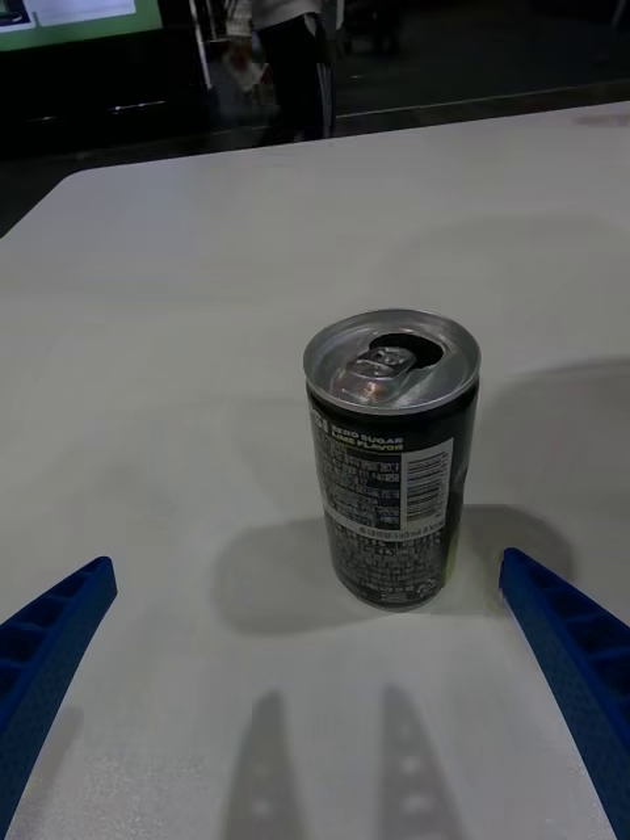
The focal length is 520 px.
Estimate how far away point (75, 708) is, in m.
0.189
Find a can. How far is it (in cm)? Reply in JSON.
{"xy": [393, 418], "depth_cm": 13.9}
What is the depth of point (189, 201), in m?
0.606
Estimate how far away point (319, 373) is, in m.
0.154
